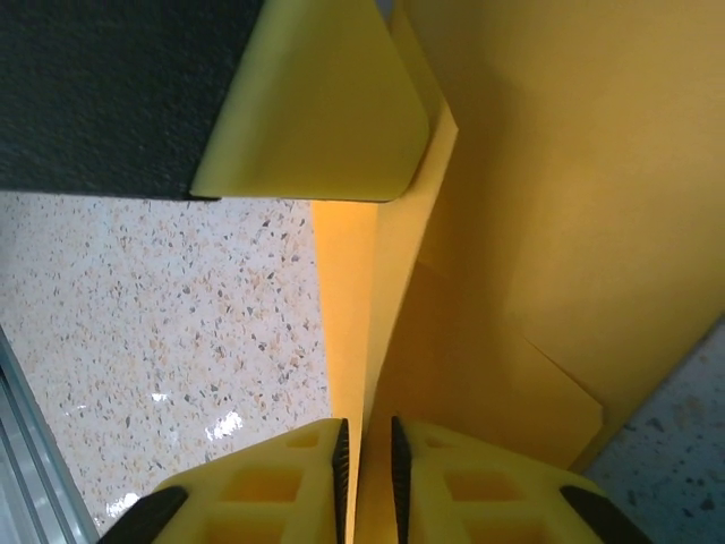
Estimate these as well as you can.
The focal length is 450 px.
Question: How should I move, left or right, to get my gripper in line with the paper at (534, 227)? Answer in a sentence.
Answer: Horizontally, the paper at (534, 227) is offset from the gripper to the right.

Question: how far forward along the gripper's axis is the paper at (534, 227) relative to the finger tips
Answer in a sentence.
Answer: The approach-axis offset between the TCP and the paper at (534, 227) is 0.015 m.

